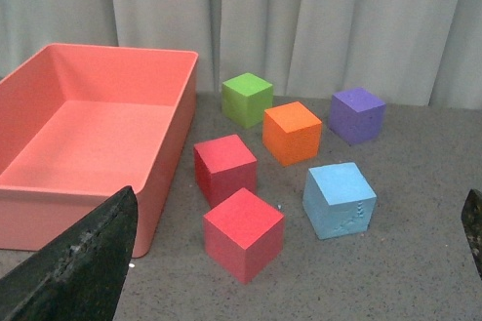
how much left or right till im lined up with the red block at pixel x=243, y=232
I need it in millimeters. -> Left 27 millimeters
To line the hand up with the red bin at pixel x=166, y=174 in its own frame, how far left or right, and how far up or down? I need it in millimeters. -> Left 123 millimeters, then down 212 millimeters
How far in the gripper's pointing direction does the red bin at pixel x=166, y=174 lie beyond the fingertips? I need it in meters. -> About 0.300 meters
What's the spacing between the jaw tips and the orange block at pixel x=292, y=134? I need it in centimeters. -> About 42.7 centimeters
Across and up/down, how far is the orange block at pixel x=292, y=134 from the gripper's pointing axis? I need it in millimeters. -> Right 33 millimeters, then down 201 millimeters
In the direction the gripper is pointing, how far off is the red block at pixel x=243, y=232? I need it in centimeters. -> About 19.8 centimeters
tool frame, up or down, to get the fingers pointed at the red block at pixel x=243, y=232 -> Down
